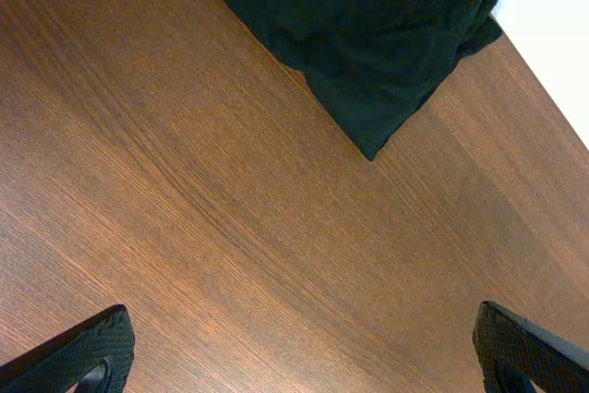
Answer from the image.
Q: How far do the arm's fingertips sit from the navy garment near (376, 49)? Round it.
A: 32 cm.
